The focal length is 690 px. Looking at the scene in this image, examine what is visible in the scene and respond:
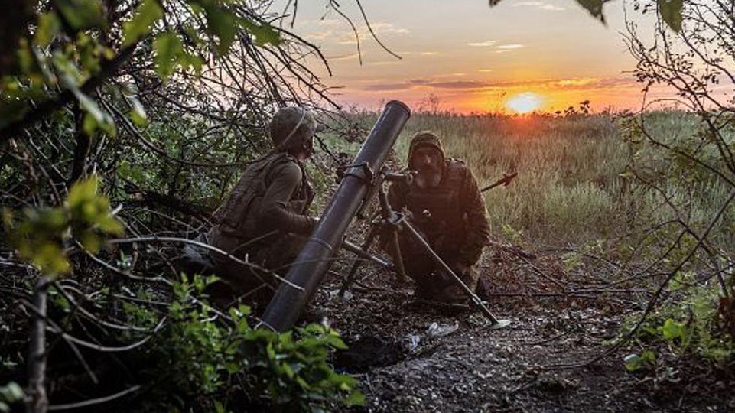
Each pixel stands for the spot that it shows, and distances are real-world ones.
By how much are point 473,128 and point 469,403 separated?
13.3 metres

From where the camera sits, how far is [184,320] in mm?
2409

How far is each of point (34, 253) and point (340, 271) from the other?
5.18 metres

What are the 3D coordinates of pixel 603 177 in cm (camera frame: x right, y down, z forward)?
(375, -46, 1099)

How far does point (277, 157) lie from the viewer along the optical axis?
180 inches

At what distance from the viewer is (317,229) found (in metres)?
3.85

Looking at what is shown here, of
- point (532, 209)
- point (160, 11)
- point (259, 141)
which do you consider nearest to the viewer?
point (160, 11)

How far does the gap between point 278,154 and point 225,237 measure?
66 cm

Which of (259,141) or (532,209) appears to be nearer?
(259,141)

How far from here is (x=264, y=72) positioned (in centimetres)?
390

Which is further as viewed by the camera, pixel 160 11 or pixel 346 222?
pixel 346 222

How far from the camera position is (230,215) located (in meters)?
4.56

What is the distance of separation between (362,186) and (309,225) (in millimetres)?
611

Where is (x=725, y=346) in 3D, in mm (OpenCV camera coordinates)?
(1708, 670, 3299)

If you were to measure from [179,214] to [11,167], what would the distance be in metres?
1.62

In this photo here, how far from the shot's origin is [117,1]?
2726mm

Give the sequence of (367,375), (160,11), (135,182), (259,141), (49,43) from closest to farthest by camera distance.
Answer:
1. (160,11)
2. (49,43)
3. (367,375)
4. (135,182)
5. (259,141)

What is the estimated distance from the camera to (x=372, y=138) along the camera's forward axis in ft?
14.3

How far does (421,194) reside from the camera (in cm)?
588

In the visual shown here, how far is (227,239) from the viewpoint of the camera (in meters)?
4.55

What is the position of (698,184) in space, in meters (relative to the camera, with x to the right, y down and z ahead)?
(4.14, -0.27, 8.64)

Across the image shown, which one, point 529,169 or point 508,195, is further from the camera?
point 529,169

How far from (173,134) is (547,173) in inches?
283
